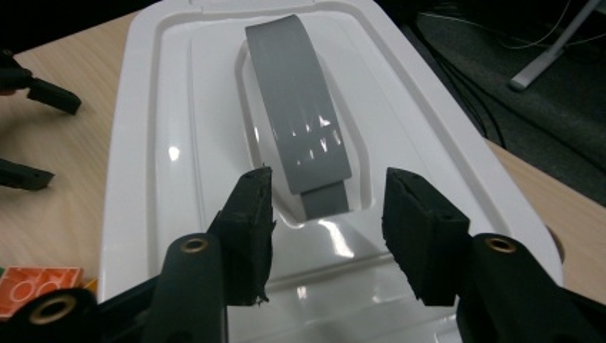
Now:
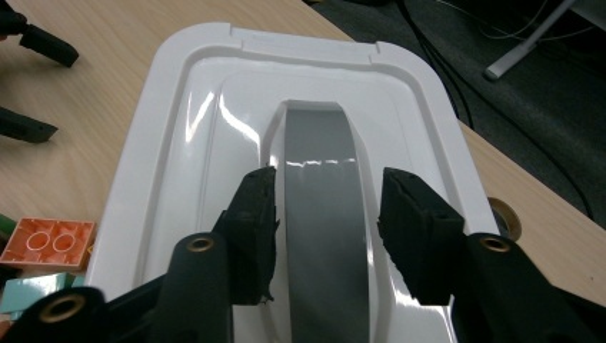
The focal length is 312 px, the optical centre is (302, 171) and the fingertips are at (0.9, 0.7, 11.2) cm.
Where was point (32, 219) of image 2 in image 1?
[18, 268]
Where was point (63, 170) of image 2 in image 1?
[59, 215]
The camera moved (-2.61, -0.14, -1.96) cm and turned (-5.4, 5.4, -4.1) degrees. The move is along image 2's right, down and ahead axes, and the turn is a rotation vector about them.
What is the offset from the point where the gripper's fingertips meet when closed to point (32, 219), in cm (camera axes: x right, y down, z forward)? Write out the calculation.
Match in image 1: (18, 268)
Lens distortion: small
With the camera's turn undone = (18, 268) rotated by (5.4, -5.4, 4.1) degrees = (-39, 221)
Parallax in x = -39 - 32 = -71 px
Pixels from centre = -39 - 302 = -341 px
Depth = (focal length * move right - pixels from centre * move ahead) / parallax = (312 * (-2.61) - (-341) * (-1.96)) / (-71) = (-814.32 - 668.36) / (-71) = -1482.68 / (-71) = 20.9 cm
Right of the camera ≈ -18.3 cm
Down from the camera ≈ 3.3 cm
Offset = (right, down, depth) - fingertips = (-18.3, 3.3, 20.9) - (0.9, 0.7, 11.2) = (-19.2, 2.6, 9.7) cm
Between the fingers? no
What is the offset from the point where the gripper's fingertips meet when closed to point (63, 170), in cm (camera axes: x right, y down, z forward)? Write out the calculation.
Match in image 1: (59, 215)
Lens distortion: small
With the camera's turn undone = (59, 215) rotated by (5.4, -5.4, 4.1) degrees = (8, 168)
Parallax in x = 8 - 63 = -55 px
Pixels from centre = 8 - 302 = -294 px
Depth = (focal length * move right - pixels from centre * move ahead) / parallax = (312 * (-2.61) - (-294) * (-1.96)) / (-55) = (-814.32 - 576.24) / (-55) = -1390.56 / (-55) = 25.3 cm
Right of the camera ≈ -19.6 cm
Down from the camera ≈ 0.0 cm
Offset = (right, down, depth) - fingertips = (-19.6, 0.0, 25.3) - (0.9, 0.7, 11.2) = (-20.5, -0.7, 14.1) cm
Between the fingers? no
